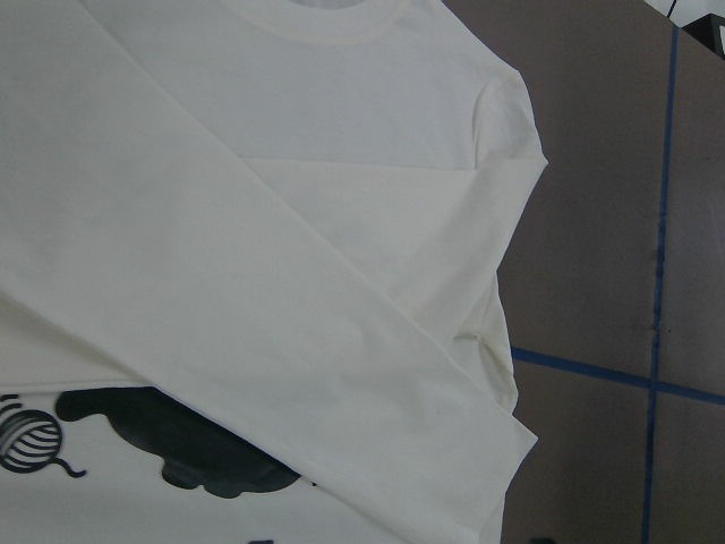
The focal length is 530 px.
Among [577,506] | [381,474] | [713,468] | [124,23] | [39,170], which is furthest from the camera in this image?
[713,468]

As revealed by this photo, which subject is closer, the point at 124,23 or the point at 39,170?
the point at 39,170

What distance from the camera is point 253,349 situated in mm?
326

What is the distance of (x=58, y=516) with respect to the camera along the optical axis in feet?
0.892

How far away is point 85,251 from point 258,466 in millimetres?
161

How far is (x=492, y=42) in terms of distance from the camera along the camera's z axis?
45.4cm

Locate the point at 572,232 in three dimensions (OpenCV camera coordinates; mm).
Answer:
(190, -38, 479)

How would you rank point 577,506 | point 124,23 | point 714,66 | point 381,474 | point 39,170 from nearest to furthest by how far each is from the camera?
point 39,170 → point 124,23 → point 381,474 → point 577,506 → point 714,66

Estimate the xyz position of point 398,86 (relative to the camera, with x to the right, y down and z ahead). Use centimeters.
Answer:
(2.7, -14.4, 40.3)

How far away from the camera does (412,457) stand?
37.2 centimetres

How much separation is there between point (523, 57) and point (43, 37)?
0.373 m

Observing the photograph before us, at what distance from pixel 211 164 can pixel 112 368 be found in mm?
133

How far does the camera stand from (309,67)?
1.208 feet

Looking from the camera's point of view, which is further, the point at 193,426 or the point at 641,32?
the point at 641,32

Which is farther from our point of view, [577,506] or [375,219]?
[577,506]

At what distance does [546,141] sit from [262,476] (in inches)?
14.43

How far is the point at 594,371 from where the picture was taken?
0.472 meters

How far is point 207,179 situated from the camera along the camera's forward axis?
32.5 centimetres

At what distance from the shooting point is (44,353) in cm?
27.5

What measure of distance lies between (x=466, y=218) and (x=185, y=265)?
221mm

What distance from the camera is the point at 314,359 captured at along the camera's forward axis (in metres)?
0.345

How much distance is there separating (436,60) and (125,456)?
0.357 meters

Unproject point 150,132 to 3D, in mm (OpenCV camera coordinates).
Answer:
(-126, -85, 312)
